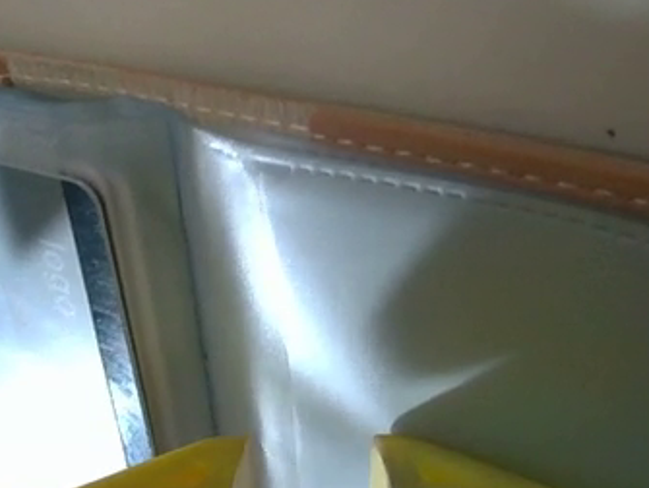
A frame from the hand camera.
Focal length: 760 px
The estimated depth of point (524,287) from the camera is 7.2 centimetres.
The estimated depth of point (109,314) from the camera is 9.1 centimetres.
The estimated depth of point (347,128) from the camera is 7.5 centimetres.
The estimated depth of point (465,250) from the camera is 7.3 centimetres.
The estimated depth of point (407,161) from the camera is 7.3 centimetres.
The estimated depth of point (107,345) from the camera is 9.4 centimetres.
